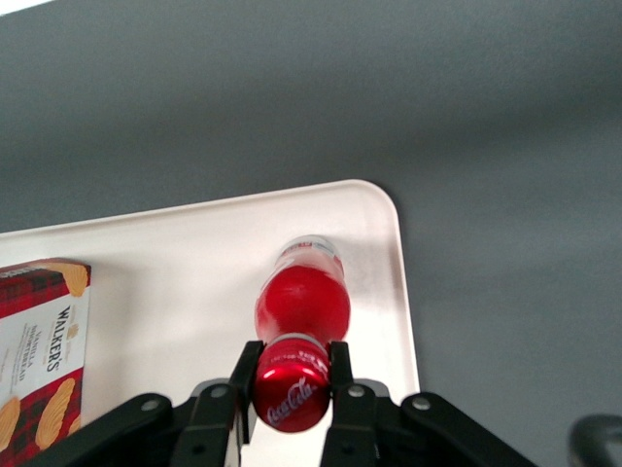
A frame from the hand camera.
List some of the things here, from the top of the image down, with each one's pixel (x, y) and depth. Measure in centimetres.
white tray: [174, 291]; 31.1 cm
red shortbread box: [44, 304]; 26.4 cm

